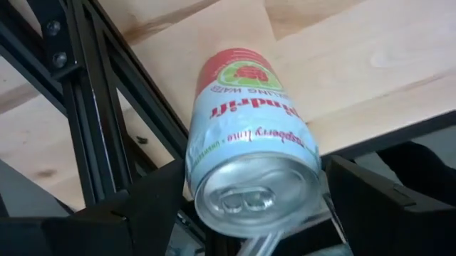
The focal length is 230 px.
1. up or down in the cam view to aim at the can
up
2. Determine the left-right offset of the can from the fingertips. Measure in cm. Number only. Count right as positive.
-0.4
